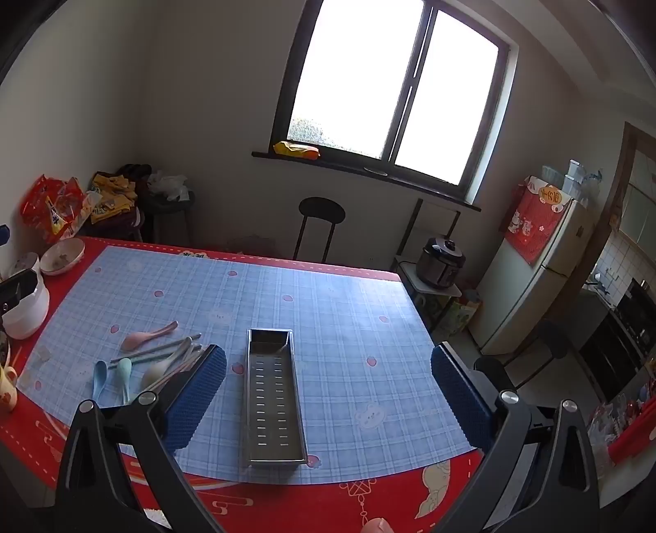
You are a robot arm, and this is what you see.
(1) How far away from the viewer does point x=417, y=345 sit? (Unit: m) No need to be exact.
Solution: 0.62 m
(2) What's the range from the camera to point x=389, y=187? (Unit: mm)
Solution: 1438 mm
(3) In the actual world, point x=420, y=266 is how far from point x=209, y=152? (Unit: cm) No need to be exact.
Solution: 142 cm
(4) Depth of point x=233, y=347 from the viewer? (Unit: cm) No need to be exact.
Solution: 50 cm
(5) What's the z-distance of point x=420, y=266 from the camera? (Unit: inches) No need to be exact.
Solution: 59 in
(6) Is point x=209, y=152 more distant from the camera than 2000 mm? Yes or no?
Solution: no
